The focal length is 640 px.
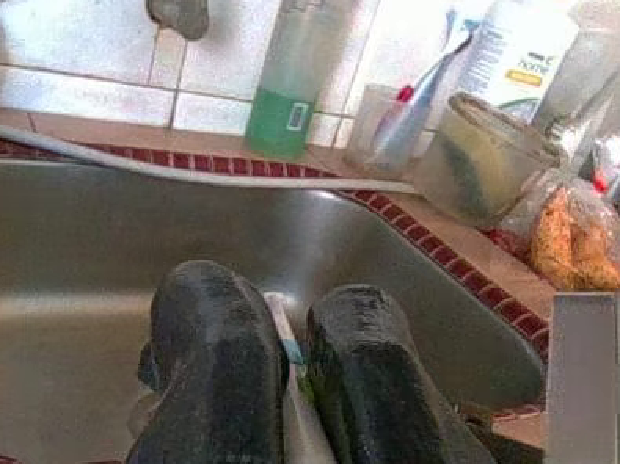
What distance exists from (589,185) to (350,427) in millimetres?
537

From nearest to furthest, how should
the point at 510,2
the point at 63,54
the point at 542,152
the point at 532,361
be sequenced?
the point at 532,361, the point at 63,54, the point at 542,152, the point at 510,2

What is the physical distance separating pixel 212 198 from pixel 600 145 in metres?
0.32

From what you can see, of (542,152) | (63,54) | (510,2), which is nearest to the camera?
(63,54)

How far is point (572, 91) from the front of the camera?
0.73 meters

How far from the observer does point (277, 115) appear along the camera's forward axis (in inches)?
23.47

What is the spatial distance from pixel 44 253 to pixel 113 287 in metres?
0.07

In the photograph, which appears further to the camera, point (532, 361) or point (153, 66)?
point (153, 66)

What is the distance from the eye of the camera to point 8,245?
1.536 ft

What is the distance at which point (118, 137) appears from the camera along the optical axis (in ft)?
1.75

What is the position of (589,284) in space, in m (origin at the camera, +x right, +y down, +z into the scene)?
(0.228, 0.044, 0.546)

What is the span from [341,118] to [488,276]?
26.3 cm

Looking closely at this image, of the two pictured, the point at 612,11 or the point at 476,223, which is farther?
the point at 612,11

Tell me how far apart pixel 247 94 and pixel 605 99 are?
0.39 m

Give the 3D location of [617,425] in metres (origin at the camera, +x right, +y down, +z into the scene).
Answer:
(0.041, 0.026, 0.088)

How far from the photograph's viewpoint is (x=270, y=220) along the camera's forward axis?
1.921 ft

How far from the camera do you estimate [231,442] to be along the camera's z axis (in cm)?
5.9

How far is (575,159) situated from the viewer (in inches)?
30.44

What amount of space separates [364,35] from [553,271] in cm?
29.7

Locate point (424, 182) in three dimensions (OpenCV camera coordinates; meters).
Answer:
(0.106, -0.046, 0.617)

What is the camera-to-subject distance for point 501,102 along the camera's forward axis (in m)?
0.69

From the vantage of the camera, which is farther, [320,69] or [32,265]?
[320,69]

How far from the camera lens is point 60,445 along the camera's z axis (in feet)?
1.34
